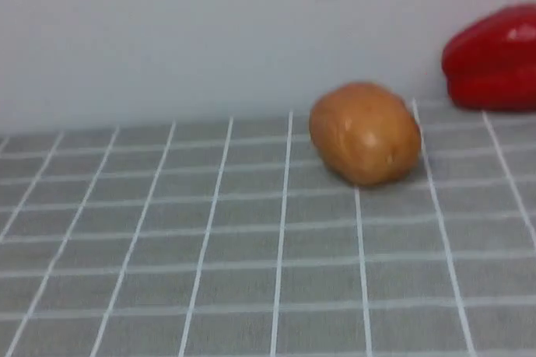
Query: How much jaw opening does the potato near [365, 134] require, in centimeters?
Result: 6.2
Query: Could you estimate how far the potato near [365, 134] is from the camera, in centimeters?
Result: 42.1
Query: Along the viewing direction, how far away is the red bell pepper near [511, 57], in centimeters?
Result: 47.4
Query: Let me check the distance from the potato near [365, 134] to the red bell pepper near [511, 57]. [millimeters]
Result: 135
